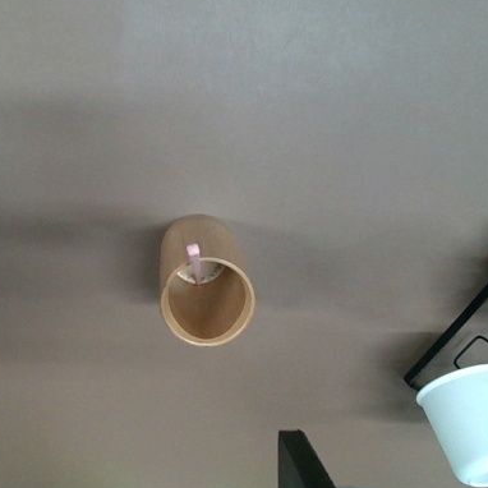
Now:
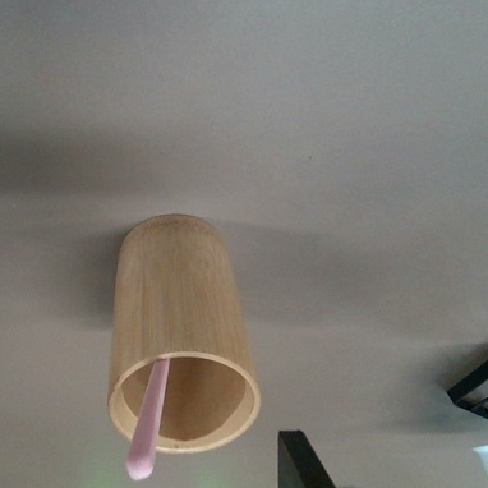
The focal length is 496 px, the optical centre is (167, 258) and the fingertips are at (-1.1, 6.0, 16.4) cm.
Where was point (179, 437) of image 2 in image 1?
[203, 336]
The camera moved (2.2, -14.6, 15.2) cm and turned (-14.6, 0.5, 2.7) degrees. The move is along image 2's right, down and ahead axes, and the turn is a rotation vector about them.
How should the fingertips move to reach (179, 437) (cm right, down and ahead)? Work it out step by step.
In image 1: (203, 336)
Lens distortion: small
Corrected for the turn = (203, 336) rotated by (14.6, -0.5, -2.7) degrees = (199, 207)
Parallax in y = 207 - 437 = -230 px
Pixels from centre = 207 - 258 = -51 px
Depth = (focal length * move down - pixels from centre * move ahead) / parallax = (496 * (-14.6) - (-51) * 15.2) / (-230) = (-7241.6 - (-775.2)) / (-230) = -6466.4 / (-230) = 28.1 cm
Right of the camera = (x - centre x) * depth / focal length = (179 - 167) * 28.1 / 496 = 0.7 cm
Down from the camera = (y - centre y) * depth / focal length = (437 - 258) * 28.1 / 496 = 10.1 cm
From the fingertips = (right, down, depth) - fingertips = (0.7, 10.1, 28.1) - (-1.1, 6.0, 16.4) = (1.8, 4.1, 11.7) cm
Between the fingers? no
